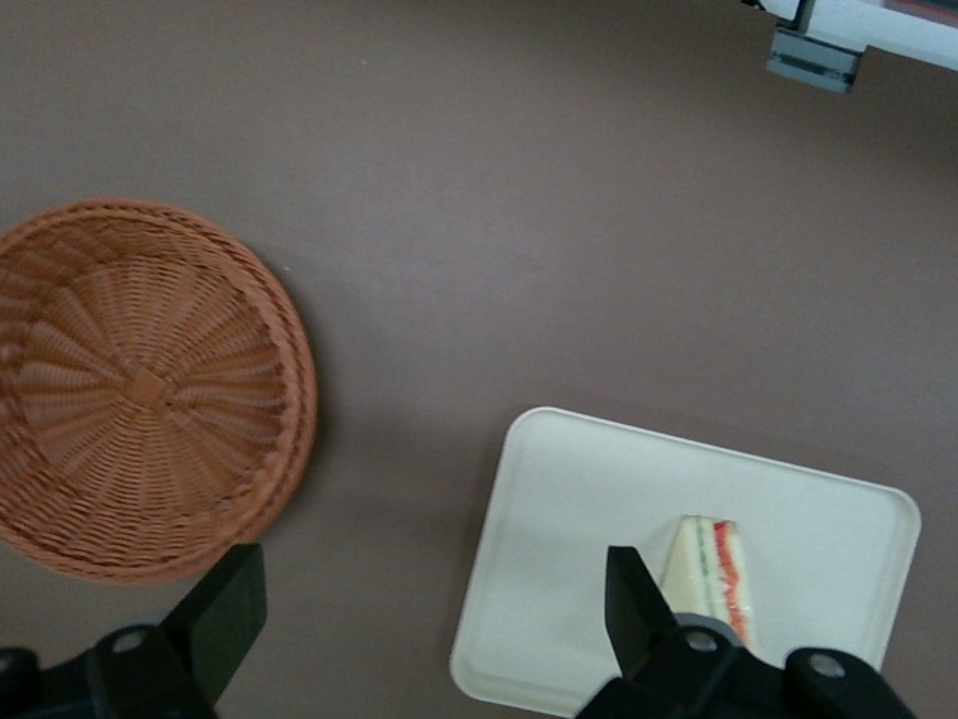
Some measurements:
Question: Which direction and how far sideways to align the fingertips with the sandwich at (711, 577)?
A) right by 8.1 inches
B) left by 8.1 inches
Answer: A

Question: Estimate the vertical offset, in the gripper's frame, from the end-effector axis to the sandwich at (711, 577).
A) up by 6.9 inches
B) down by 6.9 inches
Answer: B

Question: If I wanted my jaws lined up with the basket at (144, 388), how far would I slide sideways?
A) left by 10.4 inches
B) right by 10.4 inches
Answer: A

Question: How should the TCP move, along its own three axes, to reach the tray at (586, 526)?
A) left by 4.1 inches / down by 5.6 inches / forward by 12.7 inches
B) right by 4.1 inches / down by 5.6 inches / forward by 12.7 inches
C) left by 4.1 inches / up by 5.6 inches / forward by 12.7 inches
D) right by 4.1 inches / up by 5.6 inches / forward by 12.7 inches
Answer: B

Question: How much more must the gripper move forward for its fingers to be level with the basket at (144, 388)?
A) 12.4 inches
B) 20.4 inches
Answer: A

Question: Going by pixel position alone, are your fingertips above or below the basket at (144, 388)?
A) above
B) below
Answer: B

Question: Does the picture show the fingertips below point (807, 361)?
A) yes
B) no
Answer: A

